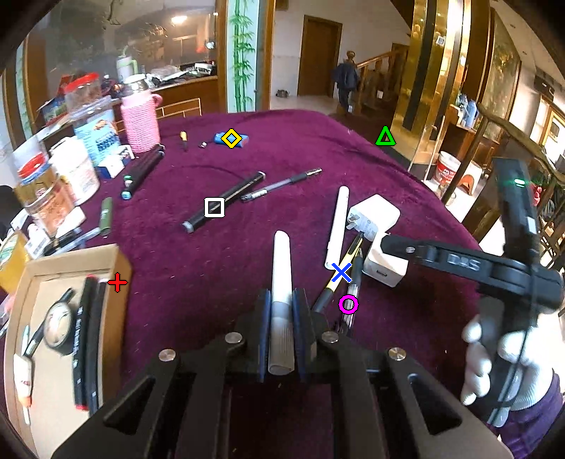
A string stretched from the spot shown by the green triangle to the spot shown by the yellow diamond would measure 2.536 m.
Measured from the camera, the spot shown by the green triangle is 2.242 m away.
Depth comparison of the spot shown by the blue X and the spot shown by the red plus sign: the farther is the spot shown by the blue X.
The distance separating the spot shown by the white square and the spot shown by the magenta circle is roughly 0.190 m.
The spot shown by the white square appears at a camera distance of 0.259 m.
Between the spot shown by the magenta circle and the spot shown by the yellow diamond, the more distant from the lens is the spot shown by the yellow diamond.
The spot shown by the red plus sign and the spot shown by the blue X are 0.216 m apart.
